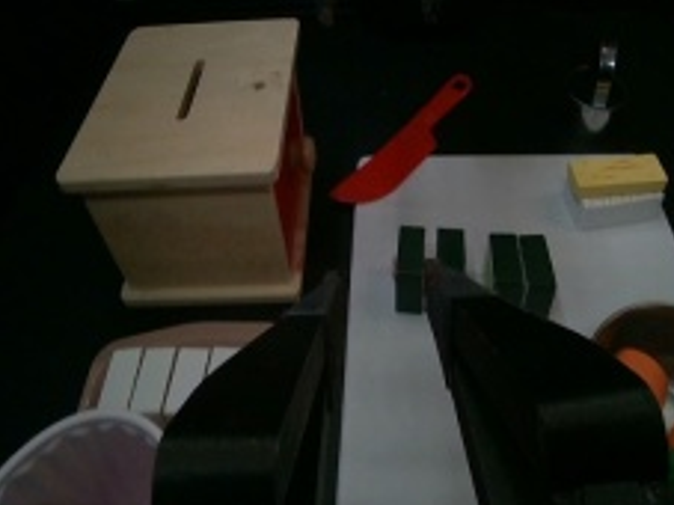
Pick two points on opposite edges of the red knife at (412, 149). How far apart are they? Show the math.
True size ≈ 3.4 cm
Edges: (399, 134), (423, 160)
Size in the image = √((423 − 399)² + (160 − 134)²) = 35 px
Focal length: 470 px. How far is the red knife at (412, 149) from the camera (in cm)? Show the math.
Distance from the camera = focal length × true size / size in the image = 470 × 3.4 / 35 = 45.7 cm
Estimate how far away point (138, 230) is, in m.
0.34
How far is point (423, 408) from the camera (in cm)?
31.8
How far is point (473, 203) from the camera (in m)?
0.41
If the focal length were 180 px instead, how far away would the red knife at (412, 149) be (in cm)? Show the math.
Distance from the camera = focal length × true size / size in the image = 180 × 3.4 / 35 = 17.5 cm
